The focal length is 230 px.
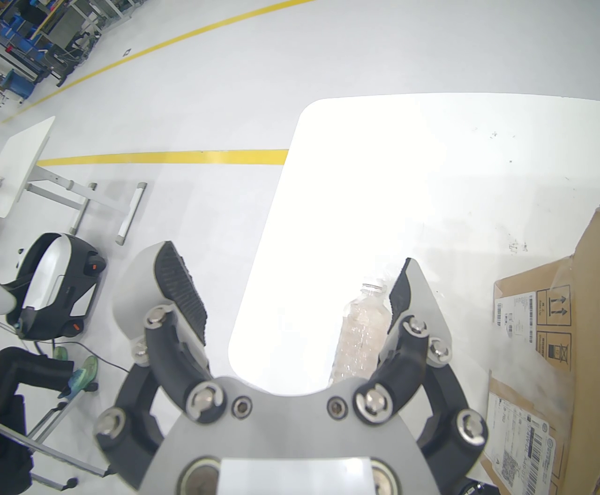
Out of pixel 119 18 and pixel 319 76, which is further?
pixel 119 18

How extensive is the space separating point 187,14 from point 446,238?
354.1 cm

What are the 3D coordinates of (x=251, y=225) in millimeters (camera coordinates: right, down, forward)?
(-216, -130, 1190)

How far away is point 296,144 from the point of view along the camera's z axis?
1.572 feet

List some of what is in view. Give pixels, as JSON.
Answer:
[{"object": "crumpled clear plastic bottle", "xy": [363, 327]}]

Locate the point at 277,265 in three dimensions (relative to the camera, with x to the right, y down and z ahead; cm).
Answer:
(-2.8, 2.8, 42.5)

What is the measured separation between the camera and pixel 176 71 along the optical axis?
6.357 ft

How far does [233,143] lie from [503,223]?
144.8 cm

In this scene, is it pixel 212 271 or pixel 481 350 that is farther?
pixel 212 271

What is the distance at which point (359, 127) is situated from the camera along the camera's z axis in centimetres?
44.0

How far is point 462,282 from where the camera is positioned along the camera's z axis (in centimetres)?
31.8

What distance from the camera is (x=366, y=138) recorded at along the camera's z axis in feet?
1.407

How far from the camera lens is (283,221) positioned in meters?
0.443

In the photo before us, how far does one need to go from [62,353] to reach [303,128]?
2141 mm

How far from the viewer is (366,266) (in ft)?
1.219

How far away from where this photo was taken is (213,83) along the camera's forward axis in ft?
5.545

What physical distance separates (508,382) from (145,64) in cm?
342.7

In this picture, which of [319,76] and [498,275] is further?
[319,76]
